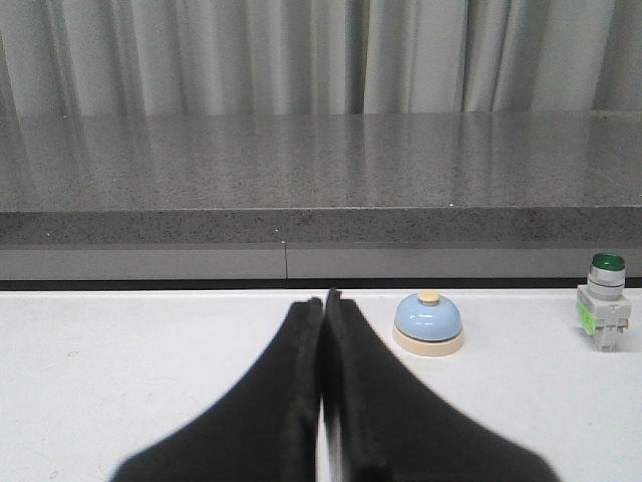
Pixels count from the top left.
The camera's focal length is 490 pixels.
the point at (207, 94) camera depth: 112.3 centimeters.
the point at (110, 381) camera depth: 41.1 centimeters.
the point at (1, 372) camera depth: 42.2 centimeters.
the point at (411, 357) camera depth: 43.3 centimeters.
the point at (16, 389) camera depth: 40.2 centimeters.
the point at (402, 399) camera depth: 7.5 centimeters.
